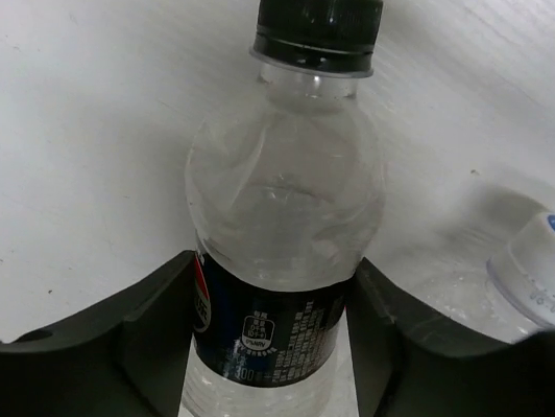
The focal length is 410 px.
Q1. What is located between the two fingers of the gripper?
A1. A clear plastic bottle

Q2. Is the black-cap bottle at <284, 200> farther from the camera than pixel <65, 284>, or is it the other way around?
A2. pixel <65, 284>

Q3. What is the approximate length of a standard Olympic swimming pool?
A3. 50 metres

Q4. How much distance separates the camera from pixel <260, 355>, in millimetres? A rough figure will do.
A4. roughly 126 millimetres

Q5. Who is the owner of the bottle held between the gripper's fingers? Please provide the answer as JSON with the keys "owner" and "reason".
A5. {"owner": null, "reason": "The photo does not show who owns the bottle."}

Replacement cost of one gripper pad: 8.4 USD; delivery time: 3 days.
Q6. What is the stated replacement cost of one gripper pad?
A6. The replacement cost of one gripper pad is 8.4 USD.

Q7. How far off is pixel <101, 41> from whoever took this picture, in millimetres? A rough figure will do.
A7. roughly 139 millimetres

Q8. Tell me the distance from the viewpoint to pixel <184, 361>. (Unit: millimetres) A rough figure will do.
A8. roughly 124 millimetres

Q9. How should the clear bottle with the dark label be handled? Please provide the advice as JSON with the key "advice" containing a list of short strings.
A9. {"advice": ["Grip it gently, as thin plastic may be crushed.", "Keep it steady while lifting.", "Avoid striking other bottles nearby."]}

